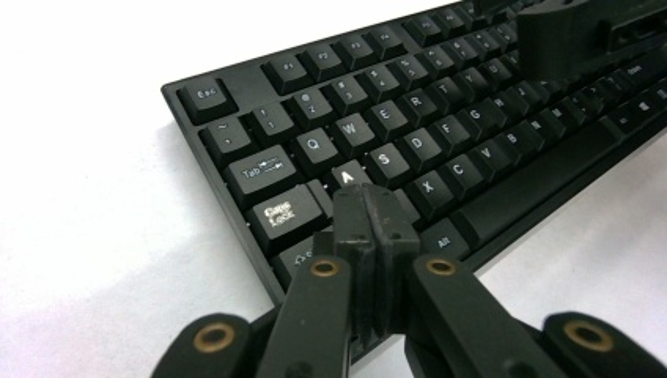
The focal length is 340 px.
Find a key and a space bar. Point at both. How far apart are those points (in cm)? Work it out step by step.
Key: at (263, 175), depth ~ 12.7 cm
Space bar: at (496, 208), depth ~ 14.3 cm
Difference in the image plane ~ 9.5 cm
Depth difference = 14.3 - 12.7 = 1.6 cm
Distance = sqrt(difference in the image plane**2 + depth difference**2) = sqrt(9.5**2 + 1.6**2) = 9.6 cm
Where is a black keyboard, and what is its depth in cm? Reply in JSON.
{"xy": [397, 106], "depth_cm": 16.1}
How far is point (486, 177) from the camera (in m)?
0.152
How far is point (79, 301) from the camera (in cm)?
11.4
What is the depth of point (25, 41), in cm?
15.8
